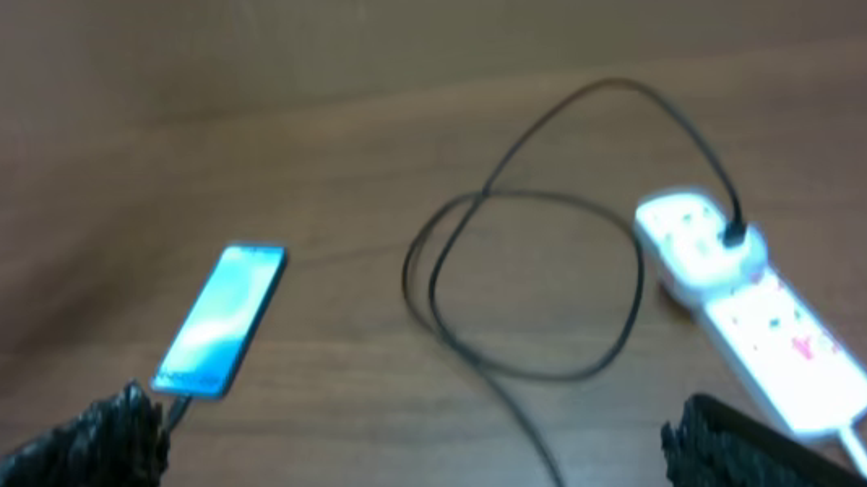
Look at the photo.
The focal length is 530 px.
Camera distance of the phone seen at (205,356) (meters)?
approximately 0.467 m
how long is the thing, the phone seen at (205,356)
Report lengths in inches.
approximately 6.2 in
